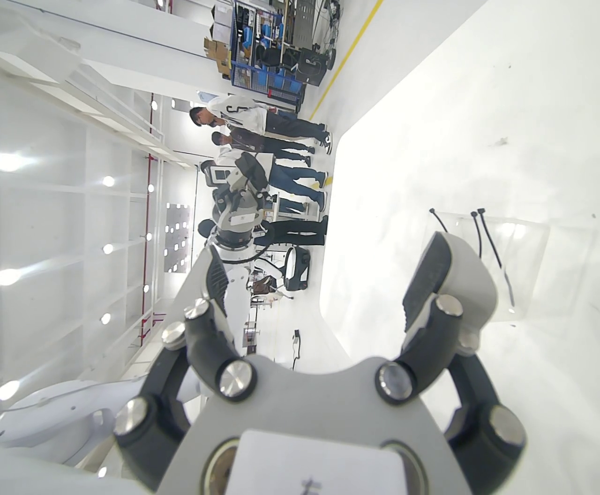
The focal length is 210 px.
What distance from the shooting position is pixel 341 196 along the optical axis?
615 mm

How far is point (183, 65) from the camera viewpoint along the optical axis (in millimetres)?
4299

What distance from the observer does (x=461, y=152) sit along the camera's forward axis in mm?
266

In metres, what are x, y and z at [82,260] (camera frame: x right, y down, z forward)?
(-5.967, 0.726, 5.289)

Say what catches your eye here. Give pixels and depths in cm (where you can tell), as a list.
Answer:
- zip ties (488, 241)
- tray (529, 244): 19.1 cm

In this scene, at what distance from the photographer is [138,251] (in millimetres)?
6406

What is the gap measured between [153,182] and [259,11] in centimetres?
550.8

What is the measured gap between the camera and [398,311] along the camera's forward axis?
1.138 feet

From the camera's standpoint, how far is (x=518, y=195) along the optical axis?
0.204 m

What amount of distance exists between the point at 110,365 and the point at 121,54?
778.1 cm

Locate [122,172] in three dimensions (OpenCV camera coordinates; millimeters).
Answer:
(-5641, -1698, 6008)

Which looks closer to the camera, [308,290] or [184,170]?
[308,290]

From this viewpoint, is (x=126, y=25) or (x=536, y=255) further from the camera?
(x=126, y=25)

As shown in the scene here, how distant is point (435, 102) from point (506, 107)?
0.116m

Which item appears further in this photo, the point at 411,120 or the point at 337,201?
the point at 337,201

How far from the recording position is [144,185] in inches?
256.79

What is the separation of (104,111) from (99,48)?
5.149 ft

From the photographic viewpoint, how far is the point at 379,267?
40.8cm
